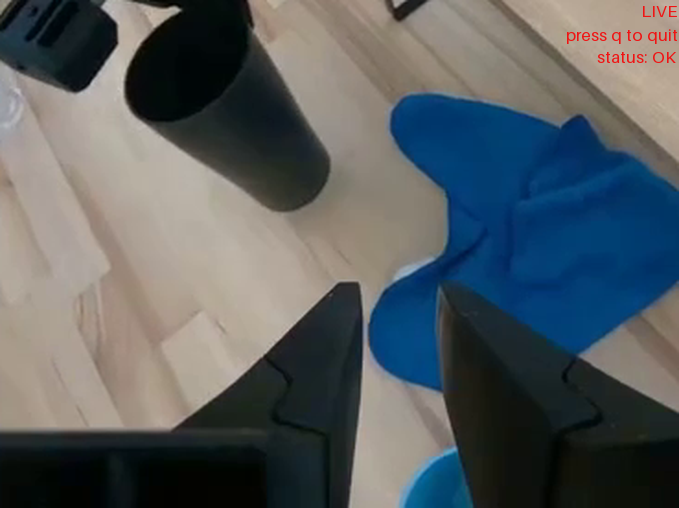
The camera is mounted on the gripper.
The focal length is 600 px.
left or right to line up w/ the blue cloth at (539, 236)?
Right
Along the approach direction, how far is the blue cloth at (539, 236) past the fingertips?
24.5 cm
